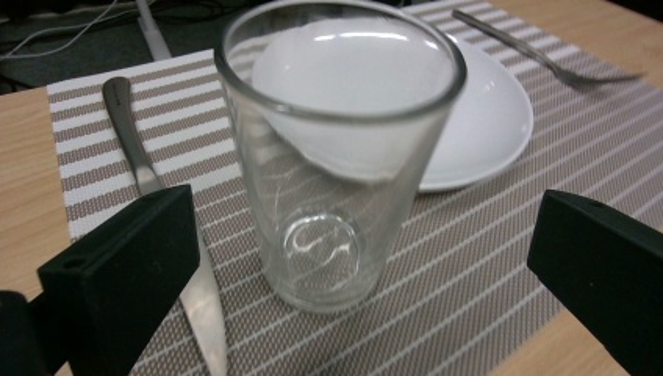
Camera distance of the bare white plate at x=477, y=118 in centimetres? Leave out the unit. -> 24
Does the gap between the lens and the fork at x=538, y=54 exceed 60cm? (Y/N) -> N.
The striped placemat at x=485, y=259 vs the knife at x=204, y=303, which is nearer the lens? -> knife
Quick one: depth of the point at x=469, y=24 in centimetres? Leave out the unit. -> 36
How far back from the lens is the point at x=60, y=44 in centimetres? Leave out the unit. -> 139
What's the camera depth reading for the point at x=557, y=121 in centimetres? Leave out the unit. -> 26
